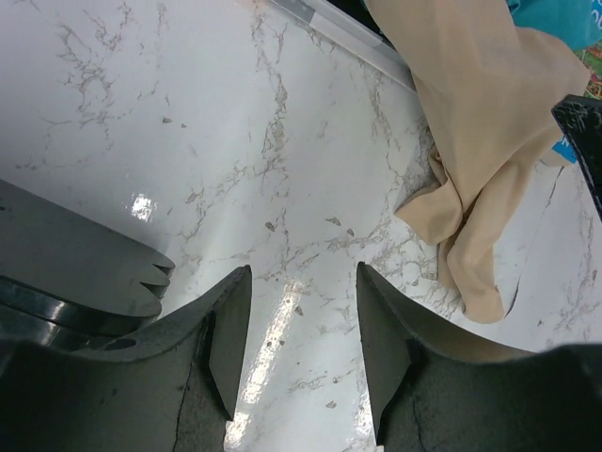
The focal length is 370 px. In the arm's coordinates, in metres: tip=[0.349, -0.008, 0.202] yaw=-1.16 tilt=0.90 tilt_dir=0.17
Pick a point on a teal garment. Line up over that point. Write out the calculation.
Teal garment: pixel (567, 19)
Going straight down, the gripper lands at: (242, 245)
Offset right in the picture ~ 0.292 m
Offset up in the picture ~ 0.210 m
Picture right, in the arm's axes = (cos(yaw), sin(yaw)) = (cos(-1.16), sin(-1.16)) = (0.399, -0.917)
Picture up, in the arm's axes = (-sin(yaw), cos(yaw)) = (0.917, 0.399)
Move = offset right * picture right + offset up * picture up = 0.292 * (0.399, -0.917) + 0.210 * (0.917, 0.399) = (0.309, -0.184) m
Goal = tip + move = (0.349, -0.008) + (0.309, -0.184) = (0.658, -0.192) m
Length of the move = sqrt(0.309**2 + (-0.184)**2) = 0.360 m
Already lined up (within 0.02 m)? 0.360 >= 0.02, so no
